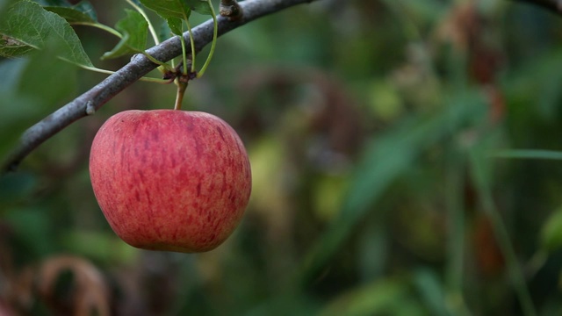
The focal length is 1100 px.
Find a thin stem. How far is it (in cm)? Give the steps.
Pixel: (192, 47)
Edge pixels: (186, 18), (191, 71)
Apparent size = sqrt((191 - 186)^2 + (71 - 18)^2) = 53 px
Real size ≈ 2.5 cm
Distance from the camera = focal length * real size / apparent size = 1100 * 2.5 / 53 = 51.9 cm
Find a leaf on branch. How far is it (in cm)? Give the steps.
Pixel: (130, 35)
Edge pixels: (118, 56), (140, 14)
Apparent size = sqrt((140 - 118)^2 + (56 - 14)^2) = 47 px
Real size ≈ 2.0 cm
Distance from the camera = focal length * real size / apparent size = 1100 * 2.0 / 47 = 46.8 cm
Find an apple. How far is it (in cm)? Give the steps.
Pixel: (170, 178)
Edge pixels: (91, 152), (246, 204)
Apparent size = sqrt((246 - 91)^2 + (204 - 152)^2) = 163 px
Real size ≈ 7.7 cm
Distance from the camera = focal length * real size / apparent size = 1100 * 7.7 / 163 = 52.0 cm
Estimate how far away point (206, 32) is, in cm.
54.0
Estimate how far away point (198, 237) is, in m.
0.531
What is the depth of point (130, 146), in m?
0.520
